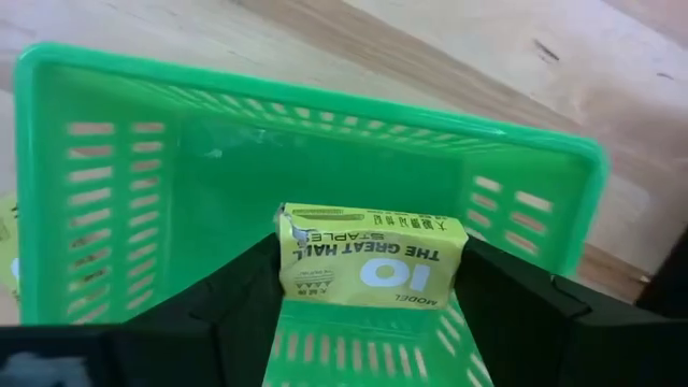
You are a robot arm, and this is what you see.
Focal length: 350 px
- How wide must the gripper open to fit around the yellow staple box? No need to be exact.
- The yellow staple box: about 27 mm.
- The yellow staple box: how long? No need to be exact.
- 48 mm, roughly.
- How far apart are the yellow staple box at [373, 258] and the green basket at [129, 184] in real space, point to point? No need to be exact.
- About 94 mm, straight-line.
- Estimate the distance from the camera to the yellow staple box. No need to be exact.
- Estimated at 92 mm.
